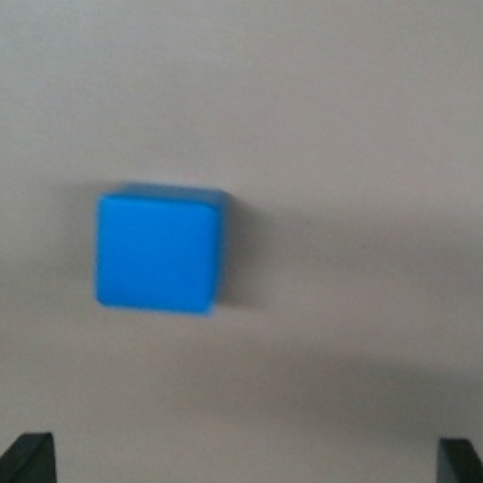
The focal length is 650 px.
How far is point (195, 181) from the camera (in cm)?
32.1
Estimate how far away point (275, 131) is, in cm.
31.8
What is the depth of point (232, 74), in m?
0.31
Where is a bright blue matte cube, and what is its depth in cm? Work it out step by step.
Pixel: (160, 232)
Endpoints: (96, 242), (220, 252)
Size in the image = √((220 - 96)² + (252 - 242)²) = 124 px
True size ≈ 5.3 cm
Distance from the camera = focal length × true size / size in the image = 650 × 5.3 / 124 = 27.8 cm
